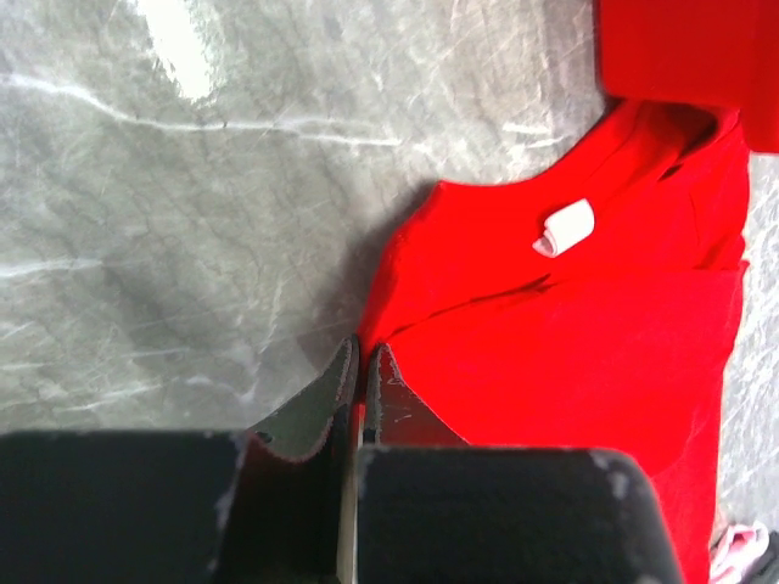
**Question:** Scrolling through this picture from its lower end, which of the little white tag @ [565, 228] or the red tee @ [584, 329] do you come across first?
**Answer:** the red tee

**Question:** Is the little white tag @ [565, 228] most distant from the right or left edge of the photo?
**Answer:** left

**Question:** If the camera were level and pointing due south, would the red tee @ [584, 329] be toward the east or west?
**Answer:** west

**Question:** If a printed copy of the photo were rotated by 180 degrees twice, where would the little white tag @ [565, 228] be, left or right?
**Answer:** right

